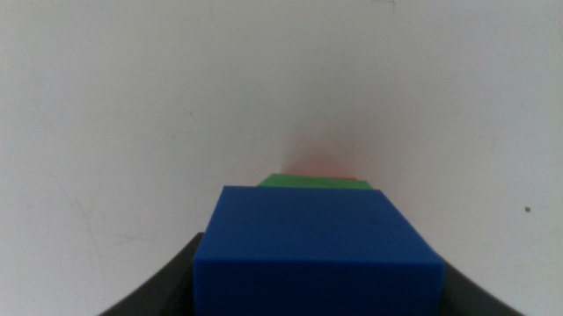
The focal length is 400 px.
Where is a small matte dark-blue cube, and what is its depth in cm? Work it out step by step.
Position in the image: (311, 251)
Endpoints: (197, 251), (432, 251)
Size in the image = 432 - 197 = 235 px
True size ≈ 5.8 cm
Depth = focal length · true size / size in the image = 400 · 5.8 / 235 = 9.9 cm
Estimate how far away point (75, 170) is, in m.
0.26
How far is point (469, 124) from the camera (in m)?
0.25
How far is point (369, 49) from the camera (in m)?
0.25
